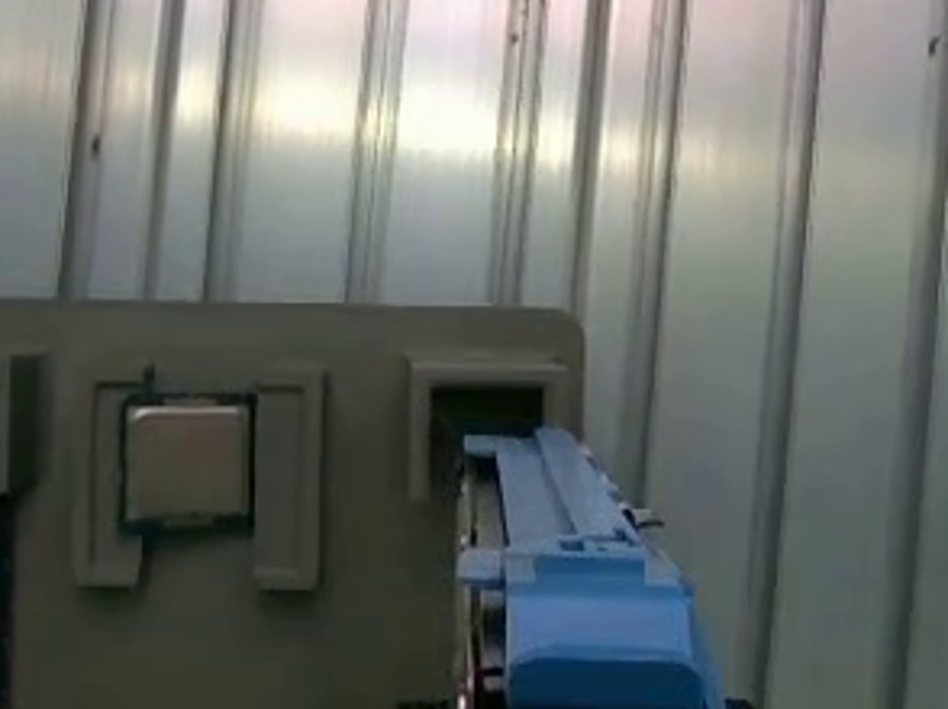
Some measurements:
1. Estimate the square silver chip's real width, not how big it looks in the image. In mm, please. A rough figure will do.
33 mm.
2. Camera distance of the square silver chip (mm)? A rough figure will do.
340 mm.
